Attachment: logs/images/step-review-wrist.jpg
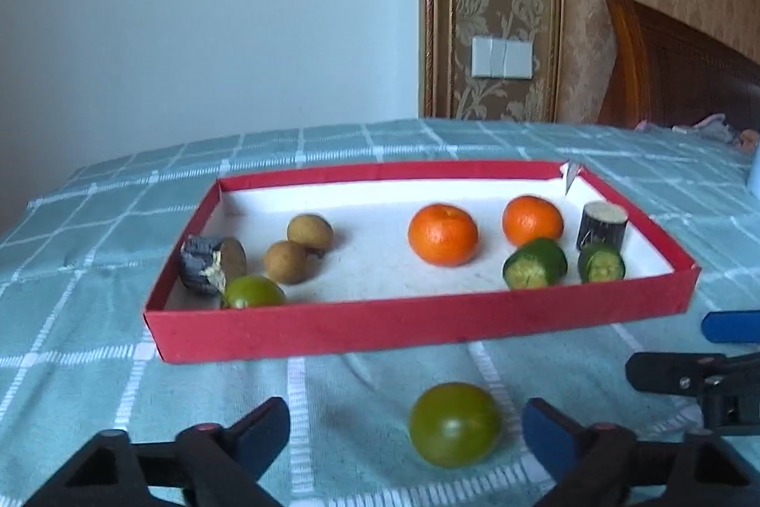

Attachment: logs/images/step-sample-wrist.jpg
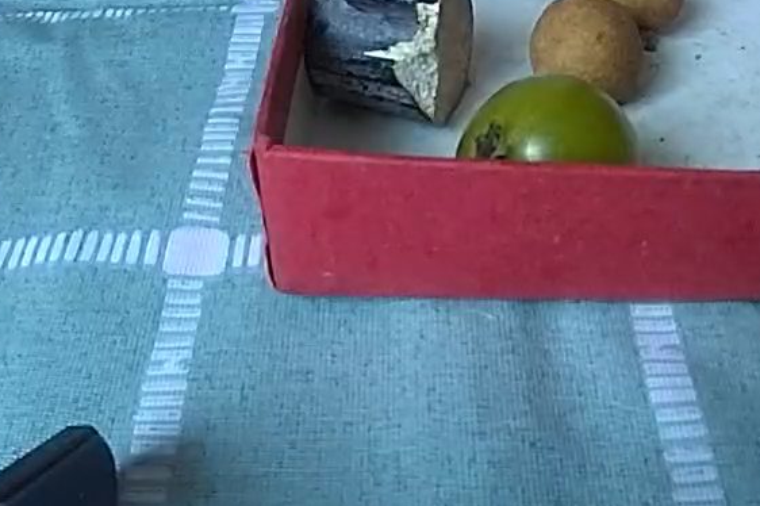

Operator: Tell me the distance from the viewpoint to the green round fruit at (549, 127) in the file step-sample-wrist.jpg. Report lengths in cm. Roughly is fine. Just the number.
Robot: 18
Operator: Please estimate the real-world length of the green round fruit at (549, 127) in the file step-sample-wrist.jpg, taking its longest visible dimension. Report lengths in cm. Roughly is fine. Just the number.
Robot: 3
